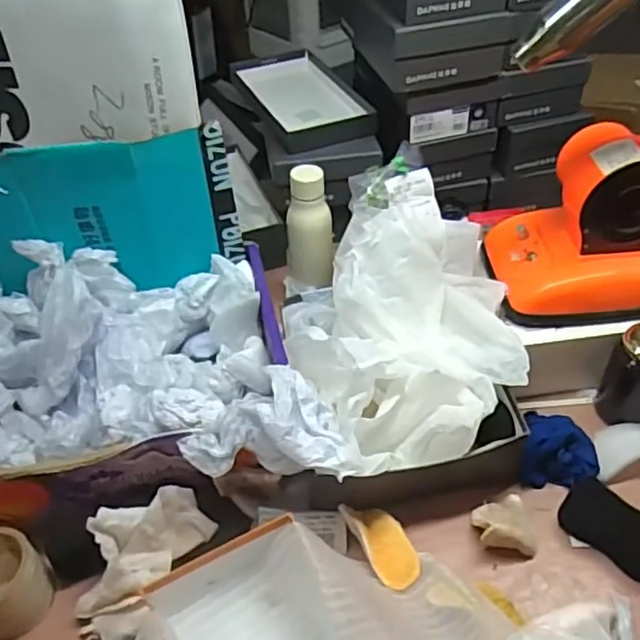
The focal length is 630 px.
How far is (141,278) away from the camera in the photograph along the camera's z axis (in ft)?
2.852

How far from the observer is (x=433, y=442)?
726 millimetres

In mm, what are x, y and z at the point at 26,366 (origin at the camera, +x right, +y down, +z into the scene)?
(-373, 59, 815)

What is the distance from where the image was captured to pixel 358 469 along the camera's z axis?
64.7cm

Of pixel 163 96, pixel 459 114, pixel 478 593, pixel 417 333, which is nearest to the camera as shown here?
pixel 478 593

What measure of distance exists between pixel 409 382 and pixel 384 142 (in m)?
0.466

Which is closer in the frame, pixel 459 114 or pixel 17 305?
pixel 17 305

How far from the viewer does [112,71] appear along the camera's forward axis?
70.9 cm

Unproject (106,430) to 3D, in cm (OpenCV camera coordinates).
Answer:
(-23.0, 11.9, 68.9)

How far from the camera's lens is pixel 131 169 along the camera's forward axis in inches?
30.39

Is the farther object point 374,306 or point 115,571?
point 374,306

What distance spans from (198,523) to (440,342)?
14.26 inches

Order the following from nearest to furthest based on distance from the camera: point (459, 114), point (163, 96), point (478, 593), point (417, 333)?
1. point (478, 593)
2. point (163, 96)
3. point (417, 333)
4. point (459, 114)

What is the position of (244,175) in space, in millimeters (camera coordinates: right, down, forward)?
(-143, -275, 1204)

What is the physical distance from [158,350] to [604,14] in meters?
0.610

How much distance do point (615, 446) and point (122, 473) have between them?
595 millimetres

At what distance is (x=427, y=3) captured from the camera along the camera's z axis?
0.876 meters

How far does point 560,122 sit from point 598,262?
0.375 metres

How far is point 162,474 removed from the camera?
2.407ft

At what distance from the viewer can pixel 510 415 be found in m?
0.757

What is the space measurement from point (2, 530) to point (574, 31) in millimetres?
786

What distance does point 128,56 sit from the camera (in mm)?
699

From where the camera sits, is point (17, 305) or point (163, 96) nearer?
point (163, 96)
